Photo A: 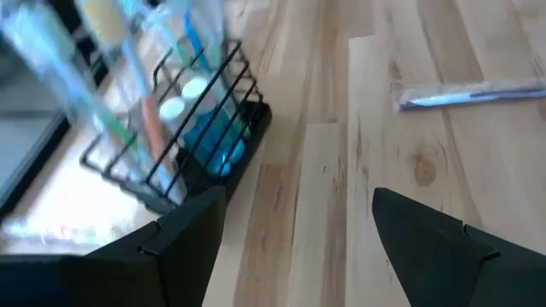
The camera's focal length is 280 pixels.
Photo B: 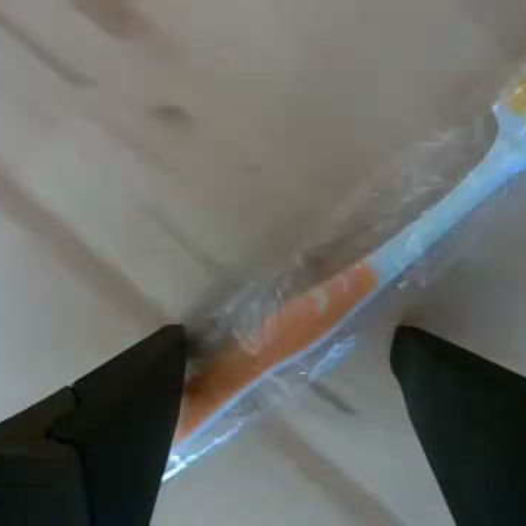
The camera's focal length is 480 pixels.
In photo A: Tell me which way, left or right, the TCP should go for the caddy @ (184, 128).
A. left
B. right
A. left
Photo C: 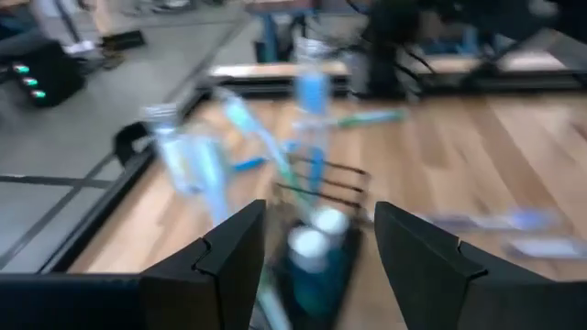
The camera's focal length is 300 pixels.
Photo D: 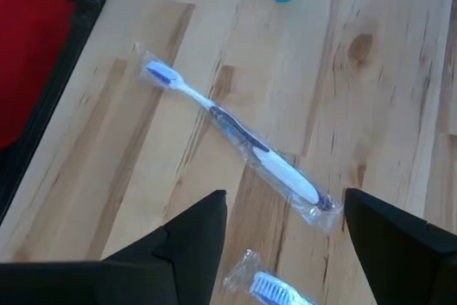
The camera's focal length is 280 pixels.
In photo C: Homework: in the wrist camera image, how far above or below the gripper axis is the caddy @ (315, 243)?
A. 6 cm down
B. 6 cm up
A. 6 cm down
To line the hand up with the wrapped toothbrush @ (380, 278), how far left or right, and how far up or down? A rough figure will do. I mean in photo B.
1 cm to the right, 2 cm up.
